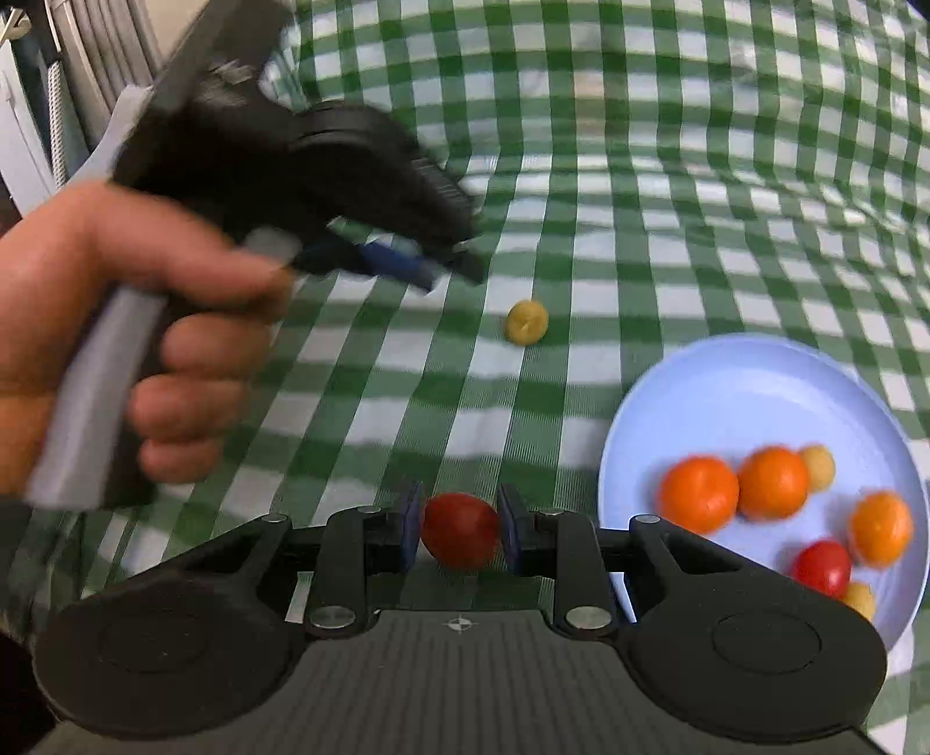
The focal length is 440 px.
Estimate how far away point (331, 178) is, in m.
0.119
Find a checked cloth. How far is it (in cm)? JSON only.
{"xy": [669, 192], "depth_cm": 36.0}
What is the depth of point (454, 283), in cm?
32.2
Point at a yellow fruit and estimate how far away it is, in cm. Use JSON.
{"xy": [526, 322], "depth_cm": 26.9}
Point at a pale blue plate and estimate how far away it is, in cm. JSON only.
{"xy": [756, 394], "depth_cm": 21.2}
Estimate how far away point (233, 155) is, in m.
0.099
